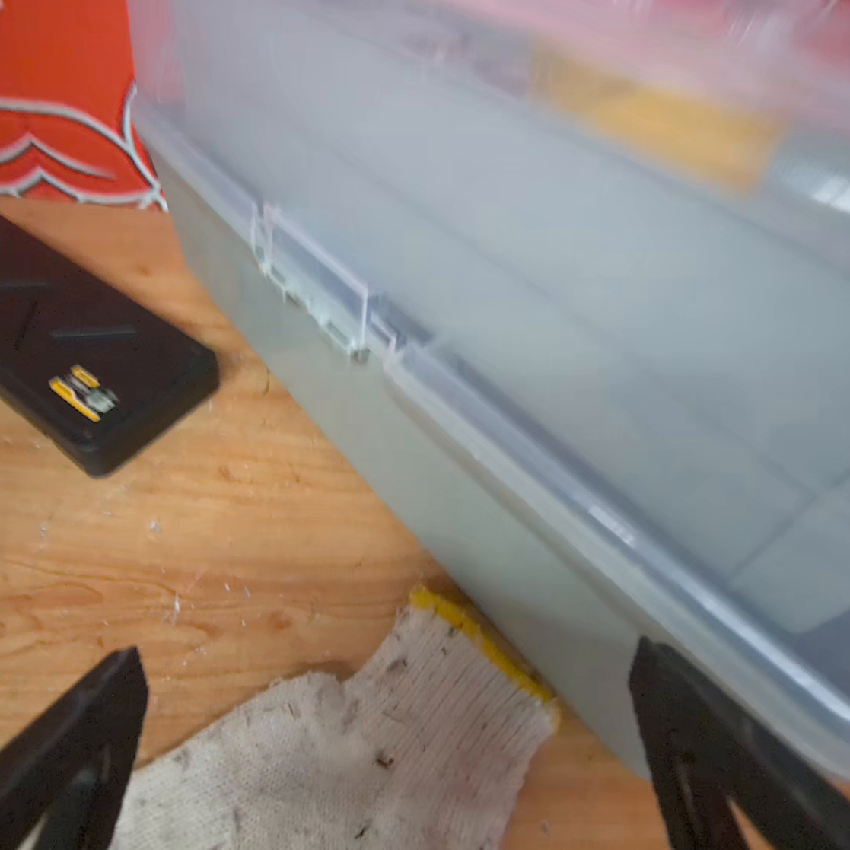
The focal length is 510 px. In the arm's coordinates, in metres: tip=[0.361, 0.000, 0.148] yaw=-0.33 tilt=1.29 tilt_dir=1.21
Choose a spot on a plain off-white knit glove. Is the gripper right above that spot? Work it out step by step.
Plain off-white knit glove: pixel (345, 751)
Going straight down, the gripper lands at: (352, 817)
Offset right in the picture ≈ -0.003 m
Offset up in the picture ≈ 0.018 m
Picture right, in the arm's axes = (cos(yaw), sin(yaw)) = (cos(-0.33), sin(-0.33)) = (0.946, -0.324)
Picture up, in the arm's axes = (-sin(yaw), cos(yaw)) = (0.324, 0.946)
Move = offset right · picture right + offset up · picture up = -0.003 · (0.946, -0.324) + 0.018 · (0.324, 0.946) = (0.003, 0.018) m
New position = tip + move = (0.361, 0.000) + (0.003, 0.018) = (0.364, 0.018) m
Distance to move = √(0.003² + 0.018²) = 0.018 m
Lined up (within 0.02 m)? 0.018 < 0.02, so yes
